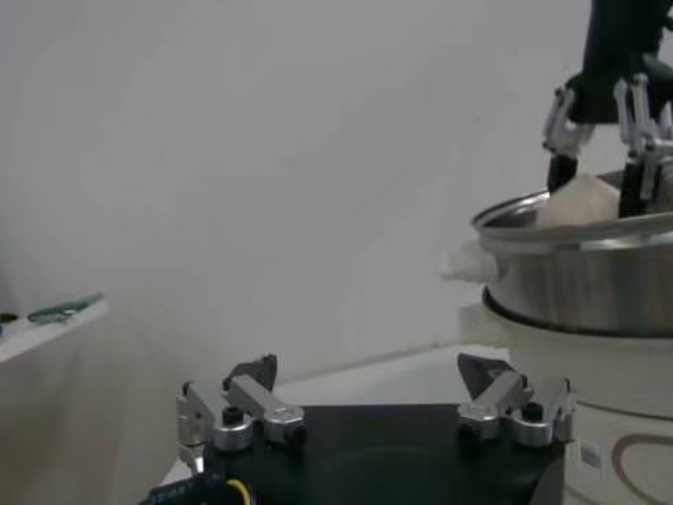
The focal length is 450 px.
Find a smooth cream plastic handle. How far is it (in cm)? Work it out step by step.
Pixel: (470, 265)
Edges: (444, 258), (499, 265)
Apparent span = sqrt((499 - 444)^2 + (265 - 258)^2) = 55 px
Real span: about 4.7 cm
Distance = focal length * real span / apparent span = 450 * 4.7 / 55 = 38.5 cm
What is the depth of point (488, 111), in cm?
64.9
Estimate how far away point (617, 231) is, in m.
0.26
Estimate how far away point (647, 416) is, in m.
0.28
